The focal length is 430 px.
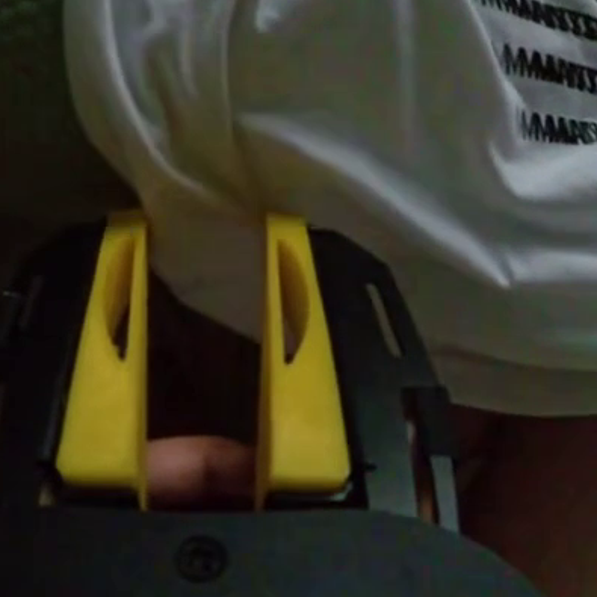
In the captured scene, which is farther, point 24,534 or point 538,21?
point 538,21

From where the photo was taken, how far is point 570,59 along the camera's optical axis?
19.5 centimetres

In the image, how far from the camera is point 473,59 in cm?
16.7

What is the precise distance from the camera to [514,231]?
0.634ft

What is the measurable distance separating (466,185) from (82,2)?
0.172 m

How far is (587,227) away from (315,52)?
0.166 metres

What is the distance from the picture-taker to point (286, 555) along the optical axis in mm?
53

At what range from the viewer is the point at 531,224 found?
19.4cm

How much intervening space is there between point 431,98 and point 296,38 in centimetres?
6.6

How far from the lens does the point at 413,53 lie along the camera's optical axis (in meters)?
0.159

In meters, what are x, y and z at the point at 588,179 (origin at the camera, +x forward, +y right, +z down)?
(0.195, 0.157, -0.056)

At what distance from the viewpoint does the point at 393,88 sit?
6.32 inches

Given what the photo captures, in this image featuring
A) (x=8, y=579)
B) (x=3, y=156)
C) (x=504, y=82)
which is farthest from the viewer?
(x=504, y=82)

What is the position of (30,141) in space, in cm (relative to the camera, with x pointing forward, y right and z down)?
(14.2, -10.8, -6.3)

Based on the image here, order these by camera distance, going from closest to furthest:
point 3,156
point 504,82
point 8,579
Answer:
point 8,579 < point 3,156 < point 504,82

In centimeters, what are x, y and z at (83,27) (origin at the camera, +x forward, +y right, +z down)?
(10.8, -6.8, -8.8)

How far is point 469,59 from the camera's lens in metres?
0.166

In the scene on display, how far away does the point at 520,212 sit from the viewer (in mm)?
191

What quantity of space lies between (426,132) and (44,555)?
189 mm

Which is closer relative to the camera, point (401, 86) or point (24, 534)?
point (24, 534)

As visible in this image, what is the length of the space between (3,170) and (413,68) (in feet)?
0.611

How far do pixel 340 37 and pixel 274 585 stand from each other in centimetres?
17.0

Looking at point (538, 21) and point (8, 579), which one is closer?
point (8, 579)
